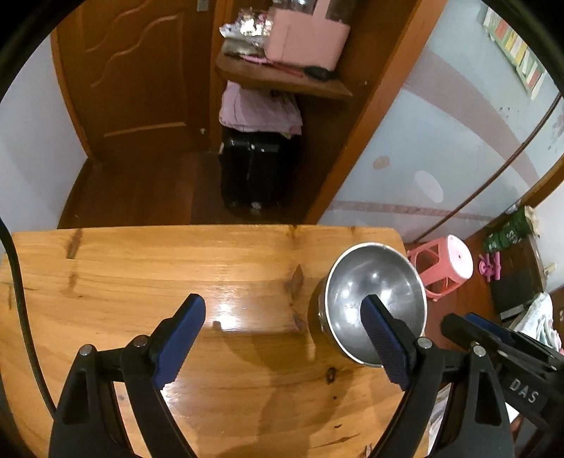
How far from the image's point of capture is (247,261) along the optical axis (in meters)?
0.22

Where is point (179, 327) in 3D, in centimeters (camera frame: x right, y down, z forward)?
(-4.5, 3.9, 8.3)

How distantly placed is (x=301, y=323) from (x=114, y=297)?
19.6 cm

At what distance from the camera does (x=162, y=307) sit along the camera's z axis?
0.18 meters

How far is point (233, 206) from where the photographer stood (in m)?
0.98

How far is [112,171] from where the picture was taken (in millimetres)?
972

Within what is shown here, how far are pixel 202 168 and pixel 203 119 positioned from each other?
273 mm

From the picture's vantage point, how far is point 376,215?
802mm

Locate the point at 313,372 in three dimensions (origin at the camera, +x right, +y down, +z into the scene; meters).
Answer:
(0.032, 0.129, 0.180)

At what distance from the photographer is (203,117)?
0.95 m

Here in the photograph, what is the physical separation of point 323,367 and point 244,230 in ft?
0.55

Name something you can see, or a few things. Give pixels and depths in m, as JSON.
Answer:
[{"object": "black suitcase", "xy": [254, 169], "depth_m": 0.772}, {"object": "wooden table", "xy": [141, 264], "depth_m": 0.192}, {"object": "pink stool", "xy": [455, 261], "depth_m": 0.782}, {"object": "steel bowl", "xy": [374, 278], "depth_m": 0.188}]

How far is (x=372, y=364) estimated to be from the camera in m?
0.14

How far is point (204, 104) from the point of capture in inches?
34.71

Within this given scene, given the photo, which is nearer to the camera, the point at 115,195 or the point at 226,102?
the point at 226,102

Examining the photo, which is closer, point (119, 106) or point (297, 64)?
point (297, 64)

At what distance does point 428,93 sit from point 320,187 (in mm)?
387
